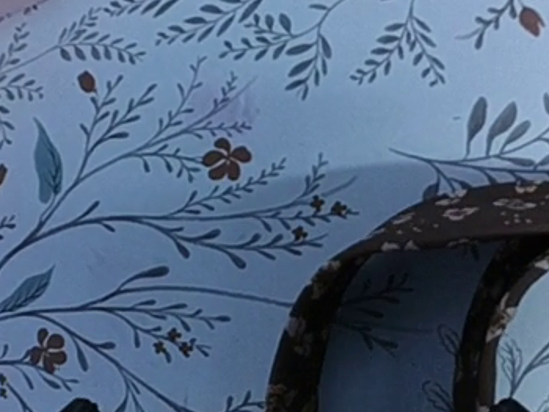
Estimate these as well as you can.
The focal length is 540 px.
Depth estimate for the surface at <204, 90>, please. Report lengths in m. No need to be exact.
0.17 metres.

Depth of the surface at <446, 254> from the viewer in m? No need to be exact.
0.15 metres.

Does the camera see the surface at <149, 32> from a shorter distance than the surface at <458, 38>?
No.

